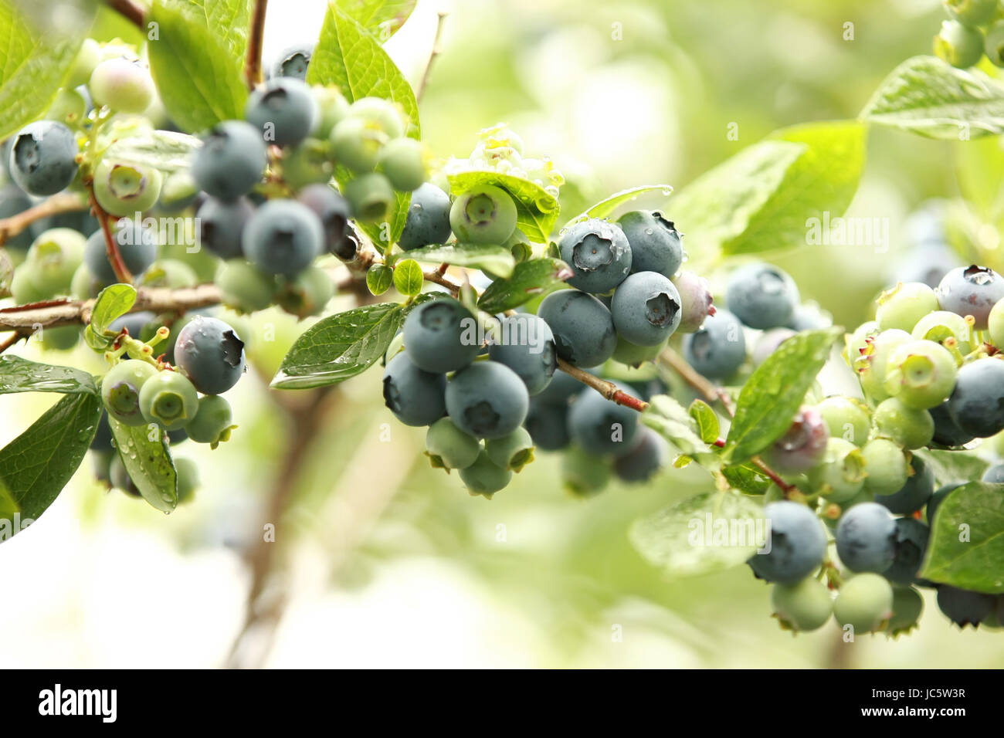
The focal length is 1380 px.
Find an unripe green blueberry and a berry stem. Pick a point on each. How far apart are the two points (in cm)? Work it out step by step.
Unripe green blueberry: at (879, 363), depth ≈ 24.8 cm
Berry stem: at (110, 242), depth ≈ 25.6 cm
Offset in the image plane ≈ 14.2 cm
Depth offset = 25.6 - 24.8 = 0.8 cm
Total distance = sqrt(offset in the image plane^2 + depth offset^2) = sqrt(14.2^2 + 0.8^2) = 14.2 cm
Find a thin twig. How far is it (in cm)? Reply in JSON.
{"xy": [432, 54], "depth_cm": 28.0}
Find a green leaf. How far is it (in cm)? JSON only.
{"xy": [774, 189], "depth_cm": 28.3}
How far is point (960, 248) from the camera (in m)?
0.353
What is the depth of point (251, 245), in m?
0.199
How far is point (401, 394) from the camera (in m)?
0.235
